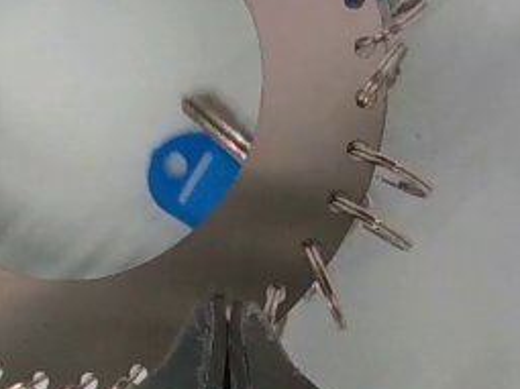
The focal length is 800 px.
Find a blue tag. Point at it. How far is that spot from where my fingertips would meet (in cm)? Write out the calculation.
Where the fingertips would meet: pixel (228, 317), depth ≈ 14.9 cm
Blue tag: pixel (192, 172), depth ≈ 20.2 cm
Forward = object depth − fingertip depth = 20.2 − 14.9 = 5.3 cm
Right of the fingertips ≈ -1.0 cm
Down from the fingertips ≈ -3.1 cm
Straight-line distance = √(forward² + right² + down²) = √(5.3² + (-1.0)² + (-3.1)²) = 6.2 cm
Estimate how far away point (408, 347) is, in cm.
20.2
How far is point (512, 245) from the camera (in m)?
0.199
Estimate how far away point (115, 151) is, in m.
0.207
